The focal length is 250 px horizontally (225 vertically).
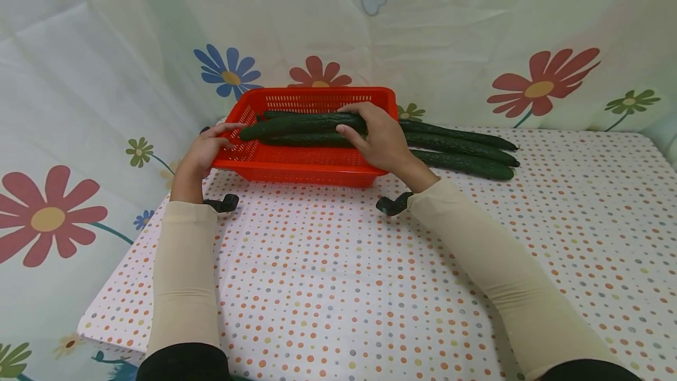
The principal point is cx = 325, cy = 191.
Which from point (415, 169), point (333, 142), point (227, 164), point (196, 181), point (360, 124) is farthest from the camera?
point (333, 142)

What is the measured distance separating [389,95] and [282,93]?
0.251 metres

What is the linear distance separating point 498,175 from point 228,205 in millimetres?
518

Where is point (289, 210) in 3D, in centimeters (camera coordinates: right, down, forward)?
(-7.3, 4.3, 51.0)

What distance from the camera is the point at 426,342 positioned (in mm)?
349

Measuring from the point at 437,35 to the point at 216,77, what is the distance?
480 mm

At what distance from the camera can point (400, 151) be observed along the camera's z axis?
0.374m

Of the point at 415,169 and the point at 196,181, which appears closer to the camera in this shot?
the point at 415,169

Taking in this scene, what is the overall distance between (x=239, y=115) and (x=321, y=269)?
0.409 m

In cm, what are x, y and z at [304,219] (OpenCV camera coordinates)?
(-4.1, 6.2, 49.3)

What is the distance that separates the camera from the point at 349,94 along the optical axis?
0.570m

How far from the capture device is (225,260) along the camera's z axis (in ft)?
1.497

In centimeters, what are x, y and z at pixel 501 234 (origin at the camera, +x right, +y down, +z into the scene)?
(21.8, 5.9, 31.1)

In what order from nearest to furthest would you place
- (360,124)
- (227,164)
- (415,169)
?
1. (415,169)
2. (360,124)
3. (227,164)

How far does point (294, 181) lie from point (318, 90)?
24.2 centimetres

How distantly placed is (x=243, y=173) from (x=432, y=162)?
405 millimetres

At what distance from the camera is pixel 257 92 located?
595 millimetres

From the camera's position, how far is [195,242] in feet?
1.295

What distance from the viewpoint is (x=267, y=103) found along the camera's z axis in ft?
2.044

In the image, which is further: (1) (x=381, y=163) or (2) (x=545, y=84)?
(2) (x=545, y=84)

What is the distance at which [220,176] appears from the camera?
23.15 inches

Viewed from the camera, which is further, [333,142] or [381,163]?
[333,142]

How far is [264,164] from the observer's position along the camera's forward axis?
56.5cm
